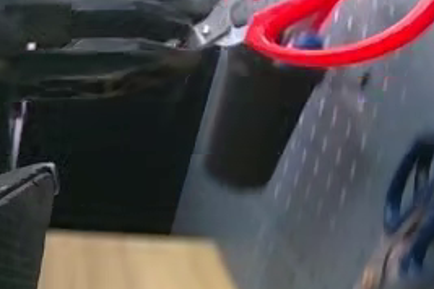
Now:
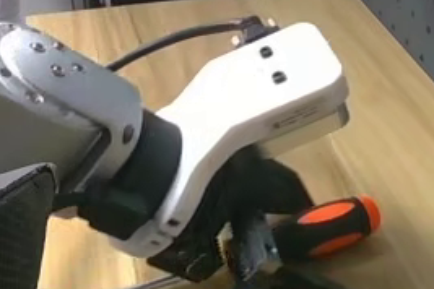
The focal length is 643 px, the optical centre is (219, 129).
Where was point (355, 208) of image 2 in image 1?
out of view
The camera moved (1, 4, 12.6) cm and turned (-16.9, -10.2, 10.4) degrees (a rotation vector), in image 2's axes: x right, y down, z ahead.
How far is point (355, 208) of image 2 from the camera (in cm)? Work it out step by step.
Same point in image 1: out of view, so can't triangulate
Depth by eye ~ 32.2 cm
